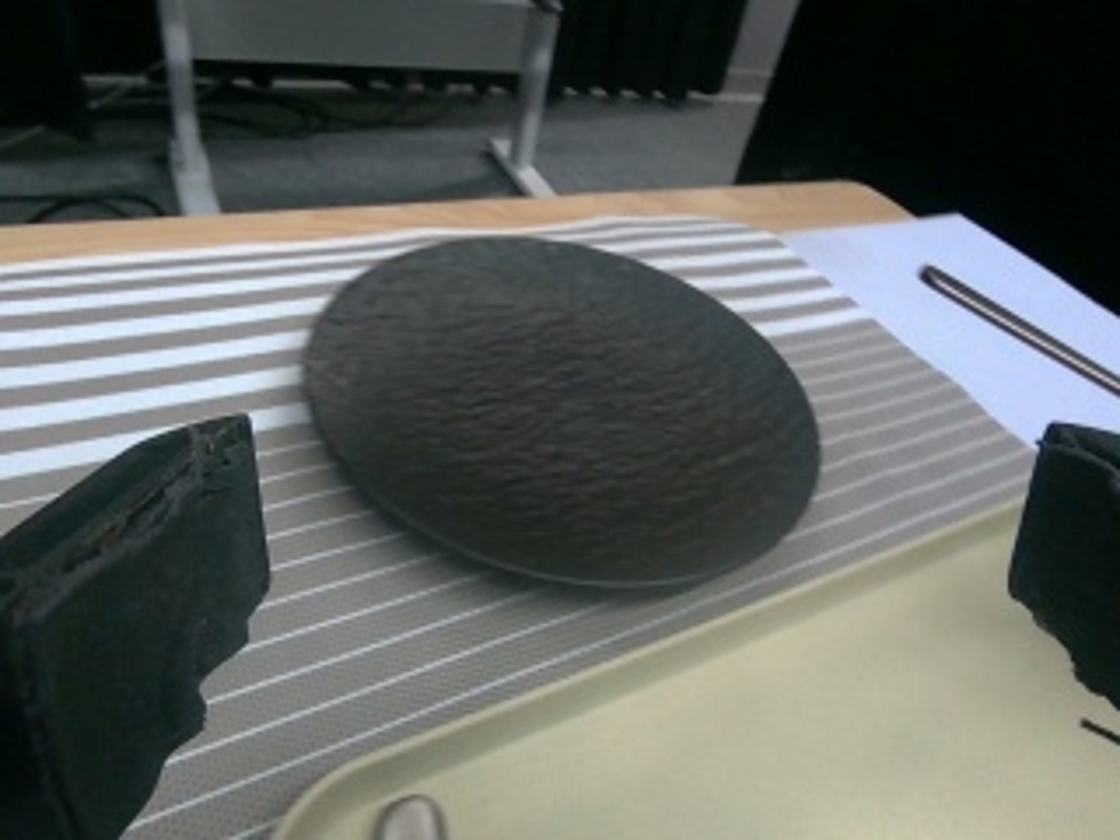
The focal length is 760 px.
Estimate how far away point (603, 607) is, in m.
0.26
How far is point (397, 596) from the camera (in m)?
0.24
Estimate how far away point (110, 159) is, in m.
1.58
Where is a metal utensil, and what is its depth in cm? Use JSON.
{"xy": [1055, 351], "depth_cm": 46.4}
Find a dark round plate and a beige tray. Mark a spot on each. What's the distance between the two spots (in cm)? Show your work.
Dark round plate: pixel (561, 400), depth ≈ 31.8 cm
Beige tray: pixel (806, 719), depth ≈ 23.9 cm
Offset across the image ≈ 12.9 cm
Depth offset = 31.8 - 23.9 = 7.9 cm
Straight-line distance = √(offset across the image² + depth offset²) = √(12.9² + 7.9²) = 15.1 cm
